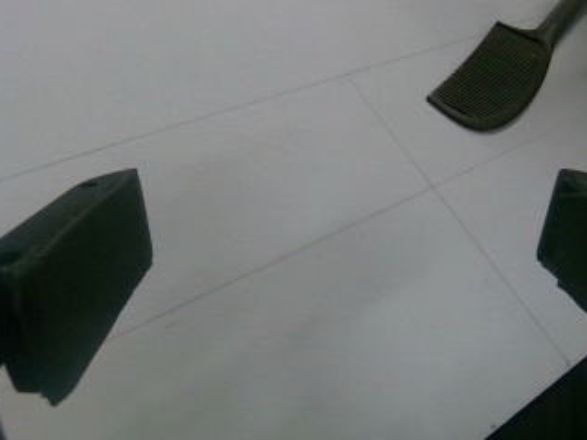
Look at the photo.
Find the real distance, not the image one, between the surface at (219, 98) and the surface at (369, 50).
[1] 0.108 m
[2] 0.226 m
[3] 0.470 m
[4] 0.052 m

[1] 0.108 m

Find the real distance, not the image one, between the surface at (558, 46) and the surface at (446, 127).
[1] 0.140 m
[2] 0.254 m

[1] 0.140 m

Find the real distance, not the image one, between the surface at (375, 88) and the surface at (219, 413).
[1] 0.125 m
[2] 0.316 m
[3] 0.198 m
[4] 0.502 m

[3] 0.198 m

